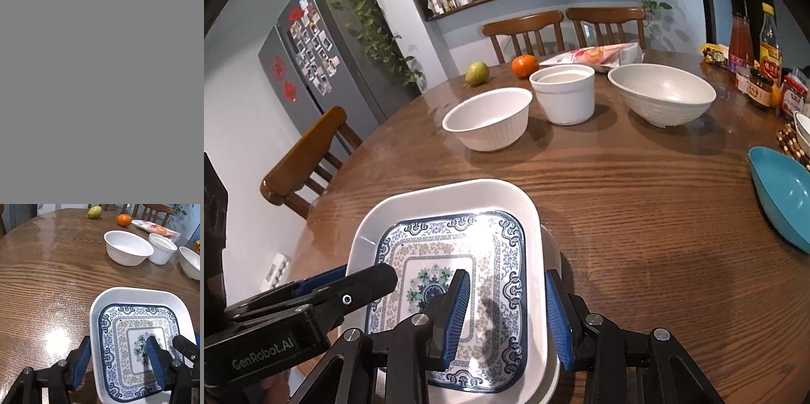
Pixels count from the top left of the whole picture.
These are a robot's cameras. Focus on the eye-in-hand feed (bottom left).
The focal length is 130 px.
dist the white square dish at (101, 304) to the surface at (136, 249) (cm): 21
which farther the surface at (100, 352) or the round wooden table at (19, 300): round wooden table at (19, 300)
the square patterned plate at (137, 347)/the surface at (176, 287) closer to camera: square patterned plate at (137, 347)
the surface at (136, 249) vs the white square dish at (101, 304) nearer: white square dish at (101, 304)
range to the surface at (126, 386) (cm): 11
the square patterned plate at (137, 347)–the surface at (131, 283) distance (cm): 14
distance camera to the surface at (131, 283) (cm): 24
